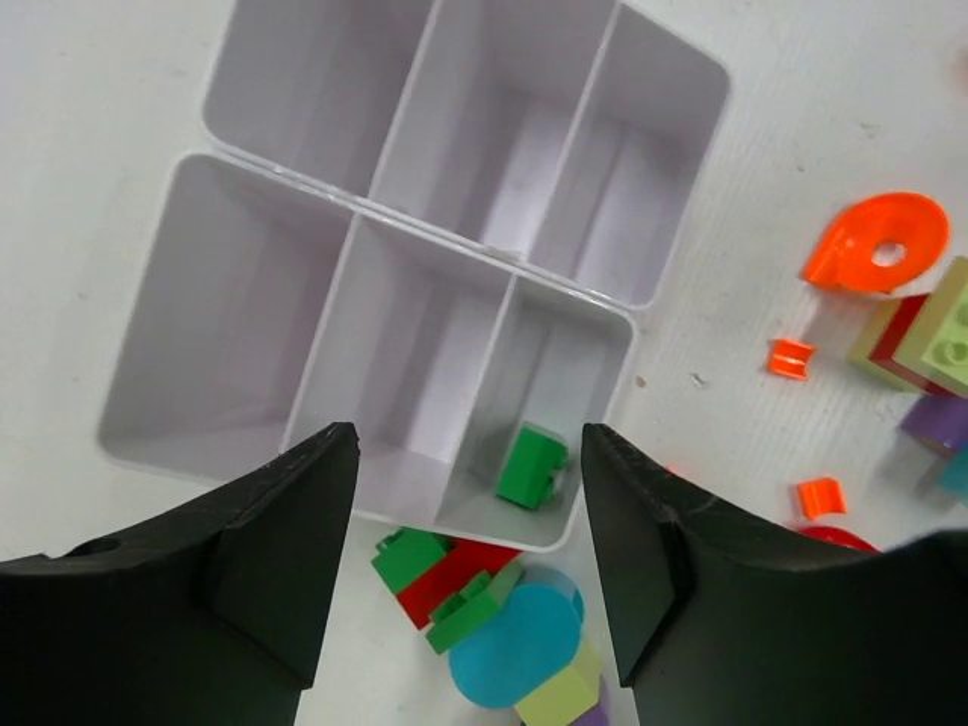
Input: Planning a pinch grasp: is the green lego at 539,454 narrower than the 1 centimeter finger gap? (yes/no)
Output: No.
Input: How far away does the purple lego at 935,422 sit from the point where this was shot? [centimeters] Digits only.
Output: 26
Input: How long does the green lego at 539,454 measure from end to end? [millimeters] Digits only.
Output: 34
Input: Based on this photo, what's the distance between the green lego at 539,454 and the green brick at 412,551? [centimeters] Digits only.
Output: 7
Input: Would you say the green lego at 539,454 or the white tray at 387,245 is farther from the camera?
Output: green lego
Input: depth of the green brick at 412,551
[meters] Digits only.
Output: 0.27
